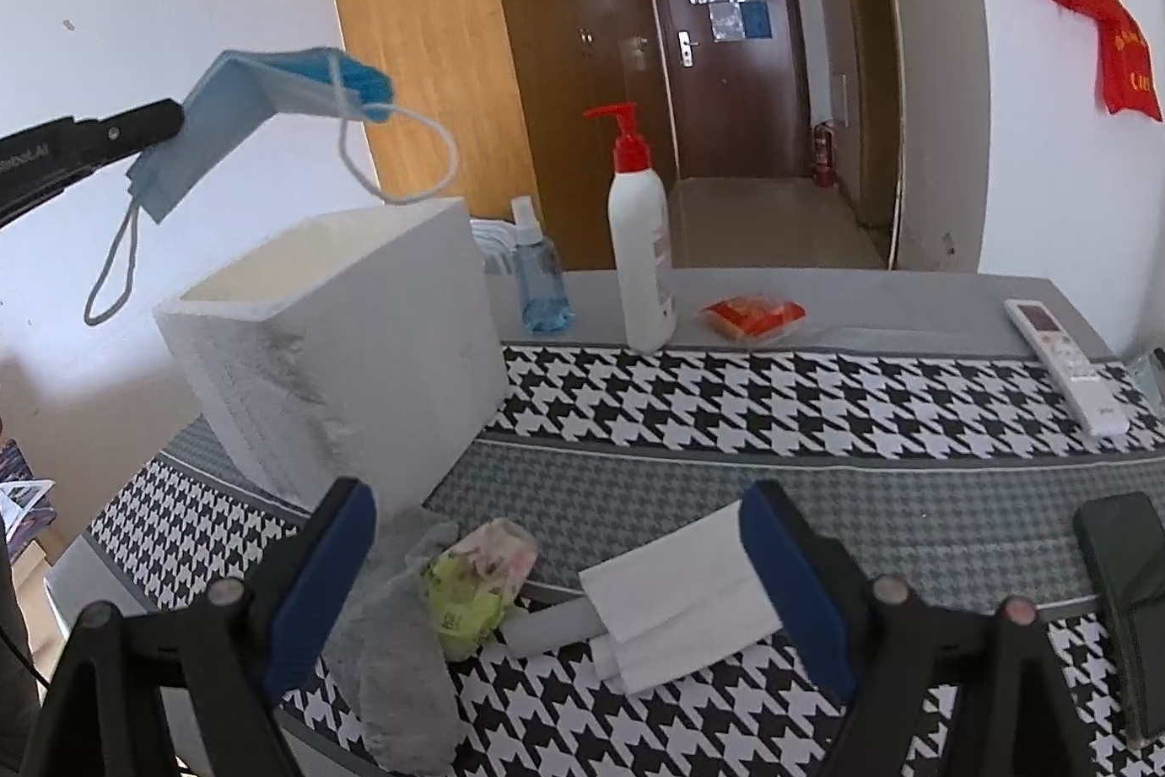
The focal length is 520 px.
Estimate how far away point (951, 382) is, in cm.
30.7
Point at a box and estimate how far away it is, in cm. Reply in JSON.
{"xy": [346, 349], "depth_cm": 25.1}
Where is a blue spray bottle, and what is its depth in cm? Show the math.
Pixel: (547, 311)
Endpoints: (518, 198), (551, 332)
Apparent size = sqrt((551 - 518)^2 + (332 - 198)^2) = 138 px
Actual size ≈ 12.8 cm
Distance from the camera = focal length * actual size / apparent size = 520 * 12.8 / 138 = 48.2 cm
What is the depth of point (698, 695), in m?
0.181
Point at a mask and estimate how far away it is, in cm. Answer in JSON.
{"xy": [248, 86], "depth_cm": 19.2}
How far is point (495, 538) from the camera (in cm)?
24.1
